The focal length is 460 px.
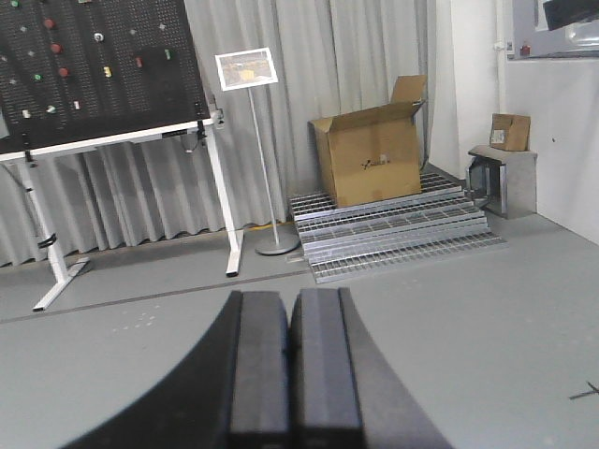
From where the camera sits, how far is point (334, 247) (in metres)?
2.382

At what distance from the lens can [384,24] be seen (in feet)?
9.351

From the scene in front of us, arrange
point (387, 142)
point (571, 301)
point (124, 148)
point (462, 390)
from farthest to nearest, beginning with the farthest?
point (124, 148) > point (387, 142) > point (571, 301) > point (462, 390)

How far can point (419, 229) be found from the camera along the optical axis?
7.837 feet

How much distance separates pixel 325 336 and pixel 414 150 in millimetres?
2537

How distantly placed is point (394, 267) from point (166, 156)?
62.78 inches

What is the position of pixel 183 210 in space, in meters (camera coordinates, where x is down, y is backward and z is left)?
(0.042, -3.059, 0.697)

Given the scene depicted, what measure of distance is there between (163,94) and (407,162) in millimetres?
1322

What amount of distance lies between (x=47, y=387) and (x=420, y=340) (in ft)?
4.614

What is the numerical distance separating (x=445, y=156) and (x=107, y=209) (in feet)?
7.467

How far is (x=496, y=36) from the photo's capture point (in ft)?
9.090

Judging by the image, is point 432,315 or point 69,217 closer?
point 432,315

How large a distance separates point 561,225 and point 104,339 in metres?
2.293

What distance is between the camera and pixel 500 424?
1.264 meters

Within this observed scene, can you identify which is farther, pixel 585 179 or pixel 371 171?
pixel 371 171

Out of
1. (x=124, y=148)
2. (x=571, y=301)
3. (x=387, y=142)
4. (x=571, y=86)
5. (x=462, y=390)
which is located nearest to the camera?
(x=462, y=390)

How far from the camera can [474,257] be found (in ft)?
7.322

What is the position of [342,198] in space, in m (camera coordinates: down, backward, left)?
(-0.027, -2.560, -0.291)

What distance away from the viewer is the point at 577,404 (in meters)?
1.283

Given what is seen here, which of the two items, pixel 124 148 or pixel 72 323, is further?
pixel 124 148

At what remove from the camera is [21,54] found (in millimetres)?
2184

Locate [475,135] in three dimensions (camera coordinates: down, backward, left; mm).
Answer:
(-438, -2977, -1191)

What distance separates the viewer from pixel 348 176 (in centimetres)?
252.3
